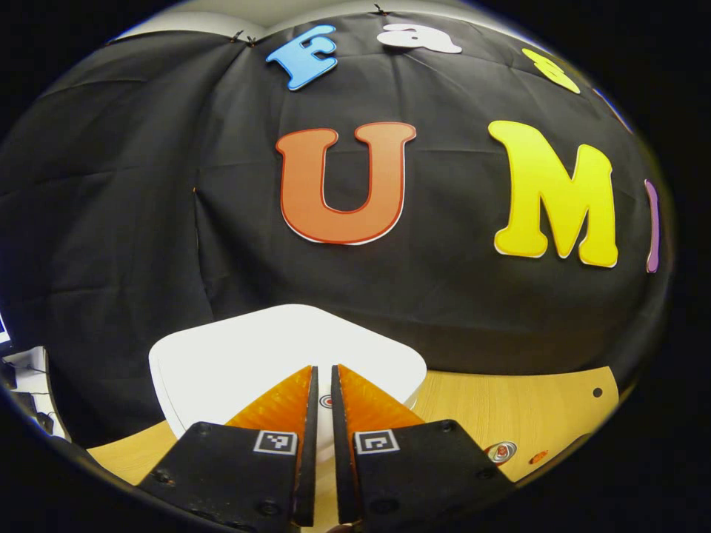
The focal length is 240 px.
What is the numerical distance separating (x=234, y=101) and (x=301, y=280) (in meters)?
0.644

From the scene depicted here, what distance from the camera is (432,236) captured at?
16.24 inches

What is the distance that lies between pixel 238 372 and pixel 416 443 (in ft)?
0.497

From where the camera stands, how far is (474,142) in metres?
0.346

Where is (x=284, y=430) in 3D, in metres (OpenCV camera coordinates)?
(-0.024, 0.068, 0.064)

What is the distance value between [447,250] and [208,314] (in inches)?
26.65

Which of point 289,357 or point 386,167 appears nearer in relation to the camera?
point 289,357

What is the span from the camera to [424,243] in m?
0.421

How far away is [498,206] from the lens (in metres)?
0.356

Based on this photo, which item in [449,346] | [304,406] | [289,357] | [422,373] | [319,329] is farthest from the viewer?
[449,346]

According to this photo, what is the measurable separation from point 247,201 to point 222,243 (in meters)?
0.151

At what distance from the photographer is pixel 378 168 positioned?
42.5 cm

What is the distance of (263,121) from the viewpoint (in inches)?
18.97

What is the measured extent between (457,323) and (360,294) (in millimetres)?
209

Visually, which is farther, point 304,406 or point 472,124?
point 472,124

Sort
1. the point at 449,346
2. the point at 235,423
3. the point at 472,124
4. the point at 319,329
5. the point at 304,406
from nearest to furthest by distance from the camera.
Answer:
the point at 235,423
the point at 304,406
the point at 319,329
the point at 472,124
the point at 449,346

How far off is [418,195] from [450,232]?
0.097 m

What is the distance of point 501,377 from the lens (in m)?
0.439

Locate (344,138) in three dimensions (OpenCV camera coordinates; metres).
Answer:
(-0.015, -0.309, 0.436)

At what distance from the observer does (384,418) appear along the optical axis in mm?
76

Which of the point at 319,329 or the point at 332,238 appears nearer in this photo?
the point at 319,329

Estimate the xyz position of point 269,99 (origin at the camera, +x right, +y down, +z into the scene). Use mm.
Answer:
(-217, -531, 467)

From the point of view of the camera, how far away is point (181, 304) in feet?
1.770
